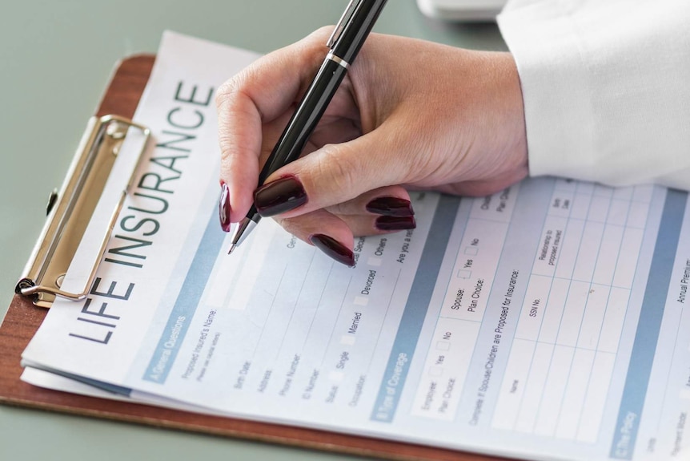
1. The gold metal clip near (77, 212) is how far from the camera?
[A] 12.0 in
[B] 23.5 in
B
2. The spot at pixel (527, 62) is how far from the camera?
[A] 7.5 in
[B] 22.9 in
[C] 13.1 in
B
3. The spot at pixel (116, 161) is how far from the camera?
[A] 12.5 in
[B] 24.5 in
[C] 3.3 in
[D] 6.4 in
B
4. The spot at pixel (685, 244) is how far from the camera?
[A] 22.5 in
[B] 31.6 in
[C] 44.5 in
A
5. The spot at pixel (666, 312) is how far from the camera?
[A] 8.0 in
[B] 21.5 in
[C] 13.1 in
B
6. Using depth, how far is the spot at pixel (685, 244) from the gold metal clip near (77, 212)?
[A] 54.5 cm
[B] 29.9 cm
B
